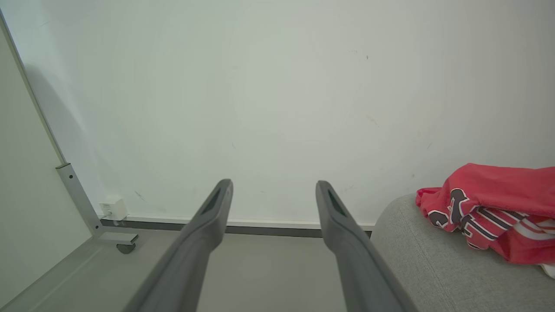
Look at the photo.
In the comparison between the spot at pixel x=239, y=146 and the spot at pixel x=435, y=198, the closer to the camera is the spot at pixel x=435, y=198.
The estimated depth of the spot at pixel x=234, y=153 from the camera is 713 millimeters.
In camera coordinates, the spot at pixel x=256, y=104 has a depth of 629 millimeters.
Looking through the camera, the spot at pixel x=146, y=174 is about 828 millimeters away.
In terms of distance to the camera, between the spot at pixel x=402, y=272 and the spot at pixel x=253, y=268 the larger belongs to the spot at pixel x=253, y=268.
